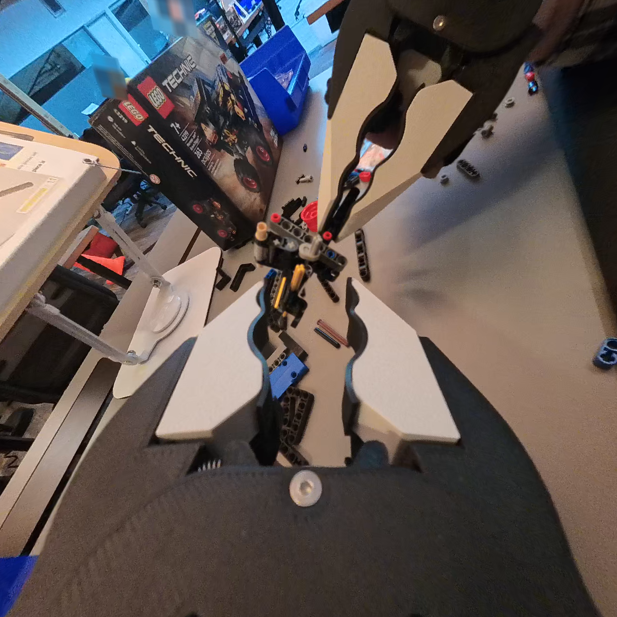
- The spot at (154, 230) vs the spot at (179, 365), which is nearer the lens? Answer in JSON.
- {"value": "spot at (179, 365)"}
- The spot at (66, 375) vs the spot at (613, 399), which is nearer the lens? Answer in JSON.
- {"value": "spot at (613, 399)"}
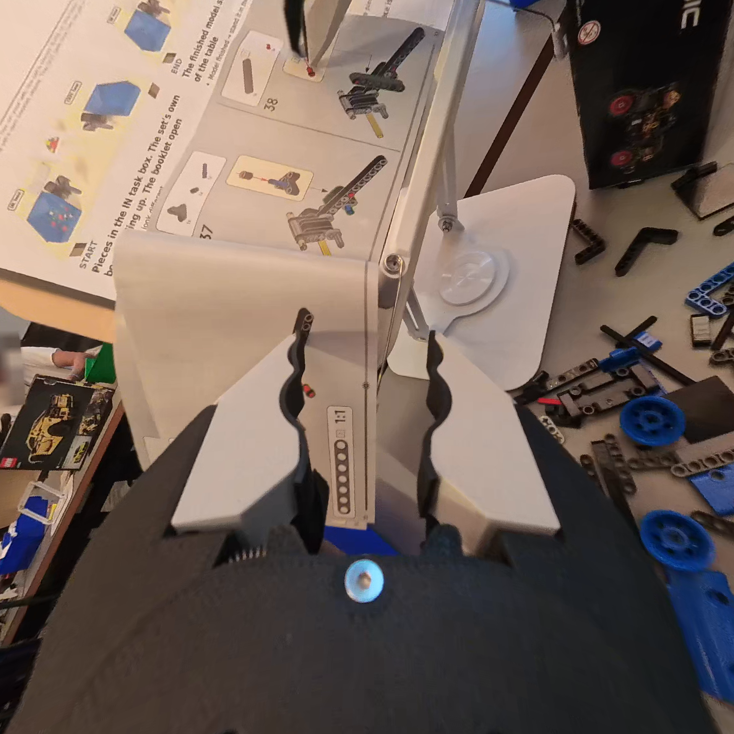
- The spot at (323, 8) vs the spot at (699, 231), which is nearer the lens? Answer in JSON.
- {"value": "spot at (323, 8)"}
- The spot at (262, 233) vs the spot at (1, 479), which is nearer the lens? Answer in JSON.
- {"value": "spot at (262, 233)"}
